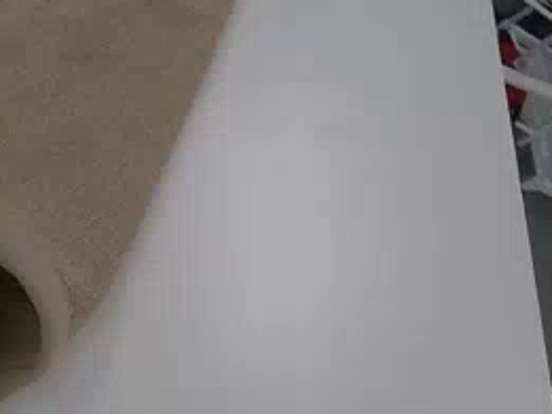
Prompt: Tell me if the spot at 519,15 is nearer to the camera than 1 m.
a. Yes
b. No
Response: b

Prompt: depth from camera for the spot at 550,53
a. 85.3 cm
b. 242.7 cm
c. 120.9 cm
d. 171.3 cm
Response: b

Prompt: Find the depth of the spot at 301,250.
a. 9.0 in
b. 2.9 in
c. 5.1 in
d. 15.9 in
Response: d

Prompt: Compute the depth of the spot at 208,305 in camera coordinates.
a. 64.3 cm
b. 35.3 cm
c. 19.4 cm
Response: b

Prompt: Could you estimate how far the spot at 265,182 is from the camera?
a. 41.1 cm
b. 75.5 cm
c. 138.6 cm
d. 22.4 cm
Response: a

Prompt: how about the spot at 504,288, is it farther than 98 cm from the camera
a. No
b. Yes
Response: a

